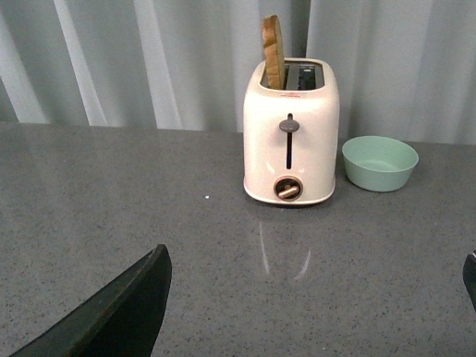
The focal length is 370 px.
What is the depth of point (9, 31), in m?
0.681
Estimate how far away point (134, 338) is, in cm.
8.1
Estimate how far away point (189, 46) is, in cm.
68.2
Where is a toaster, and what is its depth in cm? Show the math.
Pixel: (291, 124)
Edges: (243, 131), (337, 131)
Span in pixels = 337 - 243 = 94 px
Actual span ≈ 12.4 cm
Depth = focal length × actual span / span in pixels = 370 × 12.4 / 94 = 48.8 cm
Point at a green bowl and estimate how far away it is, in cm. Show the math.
Pixel: (384, 172)
Edges: (345, 164), (416, 164)
Span in pixels = 416 - 345 = 71 px
Actual span ≈ 11.0 cm
Depth = focal length × actual span / span in pixels = 370 × 11.0 / 71 = 57.3 cm
